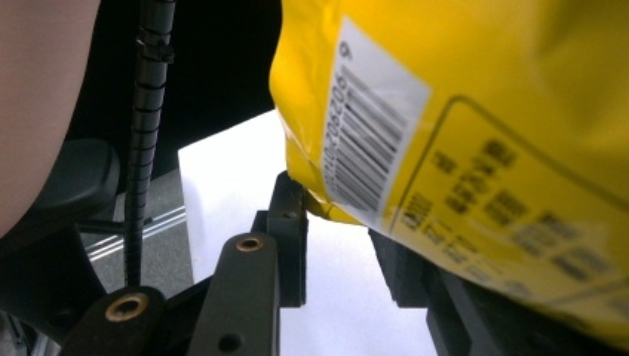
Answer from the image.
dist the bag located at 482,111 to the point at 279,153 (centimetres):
28
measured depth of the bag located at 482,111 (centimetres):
5
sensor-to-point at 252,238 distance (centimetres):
8
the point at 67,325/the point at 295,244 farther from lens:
point at 67,325
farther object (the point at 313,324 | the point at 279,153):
point at 279,153
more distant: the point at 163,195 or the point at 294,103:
point at 163,195
